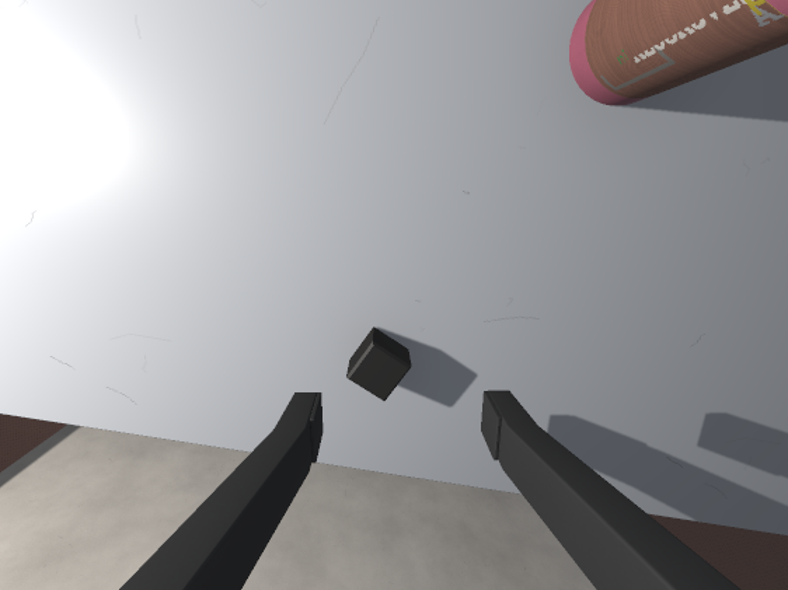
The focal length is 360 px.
Compared with the jaws, the bottle is off to the right.
Compared with the jaws, the spot at pixel column 621, row 59 is off to the right.
Only counting the approach direction, the spot at pixel column 382, row 112 is forward of the fingertip plane by 8 cm.
The separation between the fingertips and the cube measures 5 cm.
Only counting the approach direction, the spot at pixel column 621, row 59 is forward of the fingertip plane by 4 cm.
